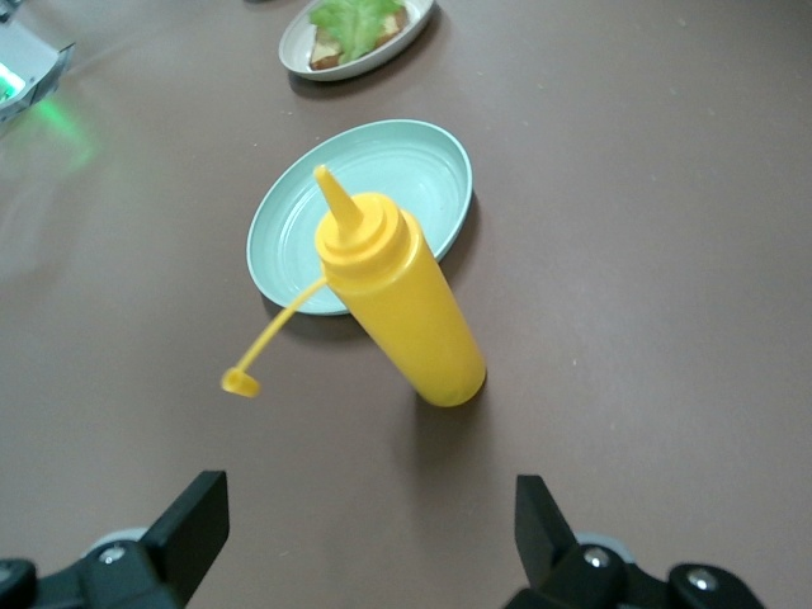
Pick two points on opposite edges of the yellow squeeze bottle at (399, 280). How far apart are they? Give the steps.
Physical size ≈ 4.4 cm
Endpoints: (346, 306), (437, 262)
Size in pixels = √((437 - 346)² + (306 - 262)²) = 101 px
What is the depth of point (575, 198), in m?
0.355
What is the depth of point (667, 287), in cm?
29.7
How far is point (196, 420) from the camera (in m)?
0.372
